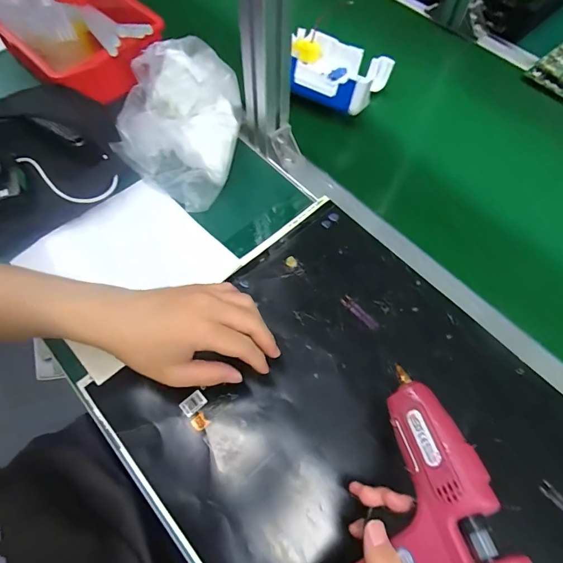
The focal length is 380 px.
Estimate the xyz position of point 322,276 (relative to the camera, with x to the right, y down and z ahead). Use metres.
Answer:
(0.048, -0.006, 0.446)

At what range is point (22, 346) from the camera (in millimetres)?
758

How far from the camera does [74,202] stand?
0.47m

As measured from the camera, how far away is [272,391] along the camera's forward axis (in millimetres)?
388

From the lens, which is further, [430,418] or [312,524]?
[312,524]

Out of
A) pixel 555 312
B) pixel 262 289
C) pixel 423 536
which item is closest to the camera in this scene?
pixel 423 536

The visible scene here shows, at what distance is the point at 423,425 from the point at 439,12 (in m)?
0.70

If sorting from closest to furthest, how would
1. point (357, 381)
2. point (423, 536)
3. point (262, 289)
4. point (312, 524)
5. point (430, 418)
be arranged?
point (423, 536)
point (430, 418)
point (312, 524)
point (357, 381)
point (262, 289)

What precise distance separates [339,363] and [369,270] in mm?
117

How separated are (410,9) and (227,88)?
444 mm

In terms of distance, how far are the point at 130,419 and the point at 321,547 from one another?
0.21m

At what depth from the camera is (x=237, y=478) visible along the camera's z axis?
1.153 feet

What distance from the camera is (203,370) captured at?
0.31 meters

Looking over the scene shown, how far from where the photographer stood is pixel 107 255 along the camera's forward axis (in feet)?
1.60

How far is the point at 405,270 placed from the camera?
43.9cm

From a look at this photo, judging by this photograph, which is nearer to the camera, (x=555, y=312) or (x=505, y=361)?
(x=505, y=361)

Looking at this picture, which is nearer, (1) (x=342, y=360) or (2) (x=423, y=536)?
(2) (x=423, y=536)

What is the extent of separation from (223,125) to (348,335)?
30.1 cm

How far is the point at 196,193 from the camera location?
1.521 feet

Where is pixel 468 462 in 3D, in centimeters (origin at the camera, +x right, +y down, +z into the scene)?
(12.7, 12.3, 25.8)

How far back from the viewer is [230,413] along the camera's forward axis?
378 mm

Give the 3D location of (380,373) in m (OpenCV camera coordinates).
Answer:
(0.100, 0.094, 0.387)

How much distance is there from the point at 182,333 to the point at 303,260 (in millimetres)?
207
